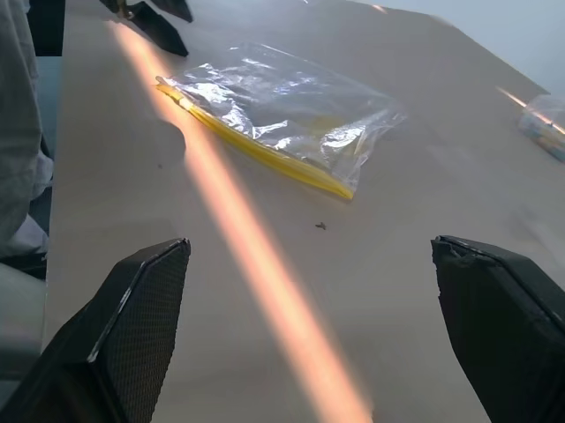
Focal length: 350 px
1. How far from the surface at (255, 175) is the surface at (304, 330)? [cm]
13.7 cm
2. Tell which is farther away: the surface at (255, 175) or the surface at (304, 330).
the surface at (255, 175)
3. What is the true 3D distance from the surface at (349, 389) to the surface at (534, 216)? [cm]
30.3 cm
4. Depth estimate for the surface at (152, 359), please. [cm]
7.3 cm
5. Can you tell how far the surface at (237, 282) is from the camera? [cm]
22.5 cm
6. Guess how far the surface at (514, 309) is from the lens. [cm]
6.6 cm
